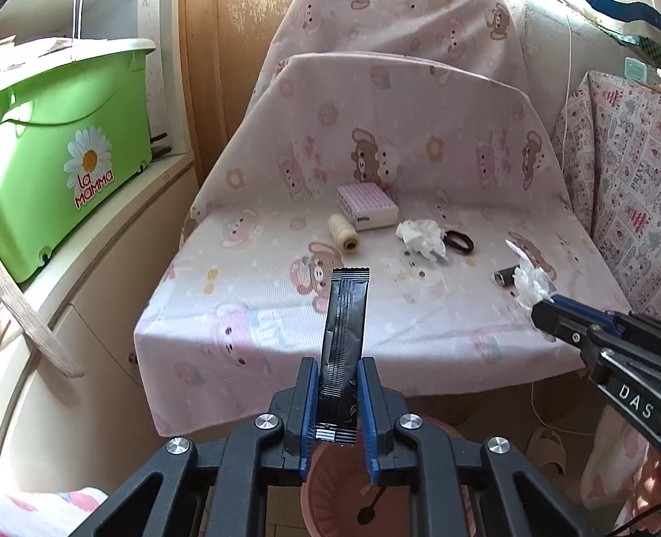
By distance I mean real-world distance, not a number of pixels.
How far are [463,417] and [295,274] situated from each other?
0.493 metres

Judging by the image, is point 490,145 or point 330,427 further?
point 490,145

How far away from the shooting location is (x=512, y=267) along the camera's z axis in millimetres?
286

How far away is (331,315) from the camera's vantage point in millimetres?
145

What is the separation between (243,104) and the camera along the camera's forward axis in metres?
0.648

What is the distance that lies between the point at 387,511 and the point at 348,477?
0.347 feet

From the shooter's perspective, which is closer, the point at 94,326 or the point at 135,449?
the point at 94,326

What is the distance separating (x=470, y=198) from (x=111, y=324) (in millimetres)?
562

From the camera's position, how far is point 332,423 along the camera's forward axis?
10.7cm

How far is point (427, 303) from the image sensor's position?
242mm

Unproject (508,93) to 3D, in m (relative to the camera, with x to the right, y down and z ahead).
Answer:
(0.233, -0.240, 0.283)

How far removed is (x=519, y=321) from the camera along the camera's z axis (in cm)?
22.4

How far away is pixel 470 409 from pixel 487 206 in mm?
384

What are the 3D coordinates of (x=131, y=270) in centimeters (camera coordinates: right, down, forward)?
(-32.4, -0.3, 39.4)

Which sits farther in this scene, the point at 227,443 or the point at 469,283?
the point at 469,283

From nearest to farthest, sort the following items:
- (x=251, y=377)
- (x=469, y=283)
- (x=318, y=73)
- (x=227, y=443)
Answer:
(x=227, y=443) → (x=251, y=377) → (x=469, y=283) → (x=318, y=73)

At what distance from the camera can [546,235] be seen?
0.348 meters

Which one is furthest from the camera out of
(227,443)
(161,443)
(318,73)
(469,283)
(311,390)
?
(161,443)

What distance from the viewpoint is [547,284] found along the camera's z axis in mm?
160

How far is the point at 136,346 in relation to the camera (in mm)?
212

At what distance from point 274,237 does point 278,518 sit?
505mm

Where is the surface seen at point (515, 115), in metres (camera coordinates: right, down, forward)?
(0.253, -0.218, 0.303)

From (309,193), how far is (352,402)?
0.320 metres
